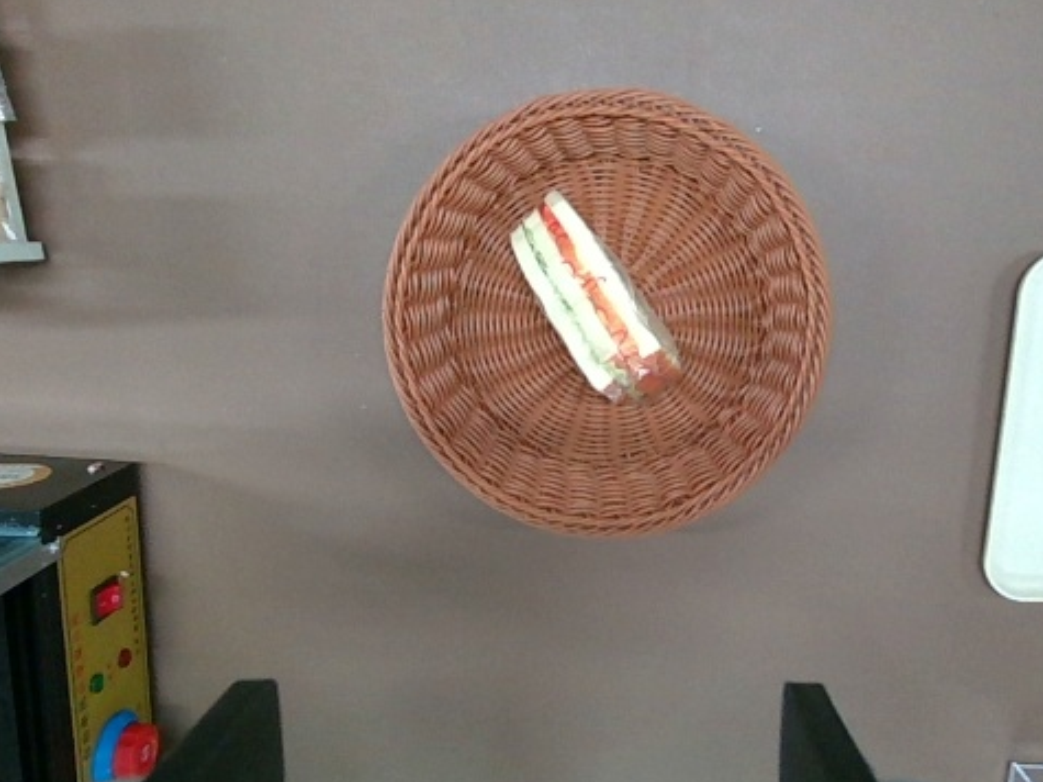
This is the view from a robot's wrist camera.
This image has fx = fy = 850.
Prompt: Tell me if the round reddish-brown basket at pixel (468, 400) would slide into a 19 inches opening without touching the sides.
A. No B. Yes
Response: B

